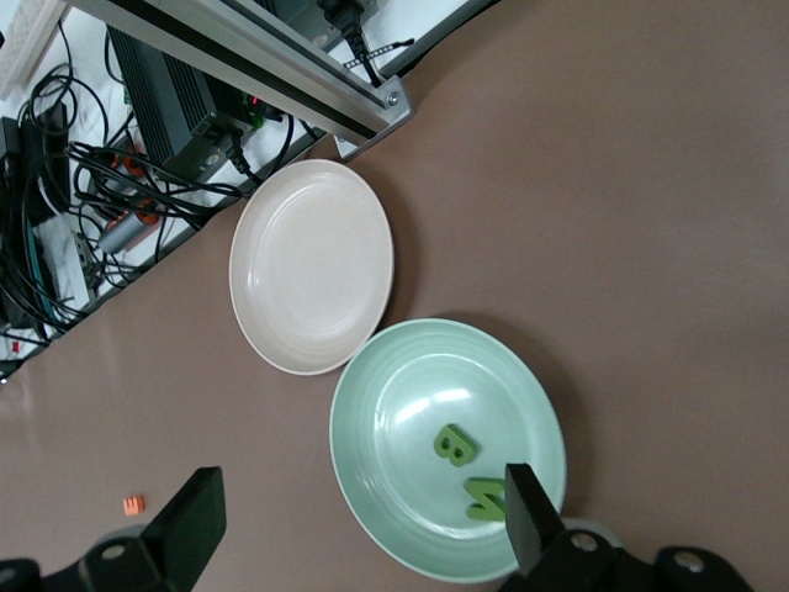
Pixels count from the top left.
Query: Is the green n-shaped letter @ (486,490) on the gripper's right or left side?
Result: right
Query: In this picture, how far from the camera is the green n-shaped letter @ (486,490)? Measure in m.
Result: 0.358
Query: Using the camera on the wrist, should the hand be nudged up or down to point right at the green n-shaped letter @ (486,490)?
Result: down
